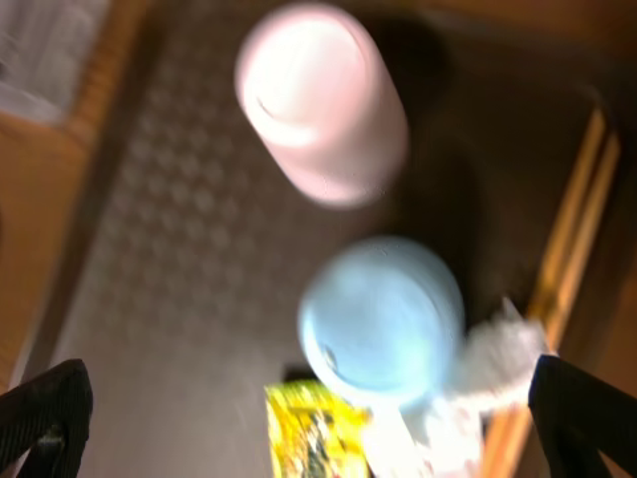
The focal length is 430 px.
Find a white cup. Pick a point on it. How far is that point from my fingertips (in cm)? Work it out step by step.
Where the fingertips would meet: at (311, 395), depth ≈ 9.5 cm
White cup: at (320, 104), depth ≈ 16.5 cm
Ahead = object depth − fingertip depth = 16.5 − 9.5 = 7.0 cm
Right of the fingertips ≈ 0.3 cm
Down from the fingertips ≈ -8.6 cm
Total distance = √(ahead² + right² + down²) = √(7.0² + 0.3² + (-8.6)²) = 11.1 cm
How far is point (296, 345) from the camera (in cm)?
24.5
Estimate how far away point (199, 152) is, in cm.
26.6
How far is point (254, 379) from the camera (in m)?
0.249
